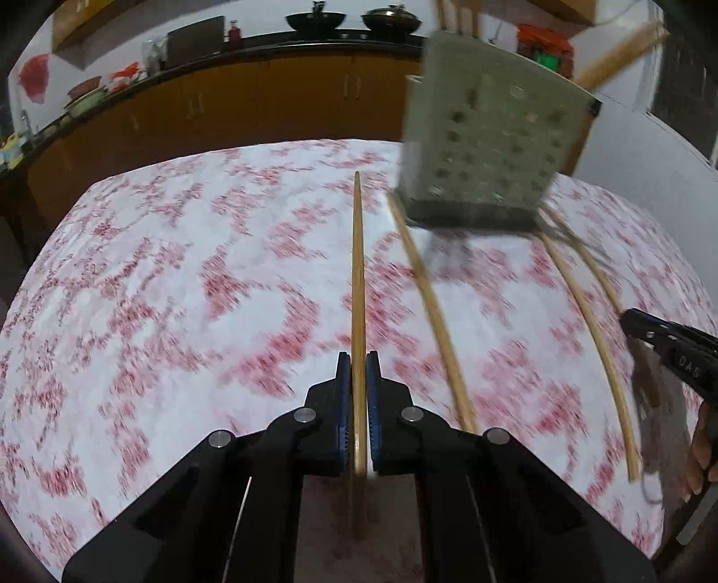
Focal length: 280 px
**Of the spot at (559,301) and the spot at (309,432), which has the smaller depth?**
The spot at (309,432)

**Of the spot at (225,153) and the spot at (159,302), which has the smaller depth?**
The spot at (159,302)

**Of the spot at (529,322) and the spot at (396,78), which has the smaller depth?**
The spot at (529,322)

**Tell me the distance from the camera to the spot at (382,148). I need it in cm.**
About 29.8 cm

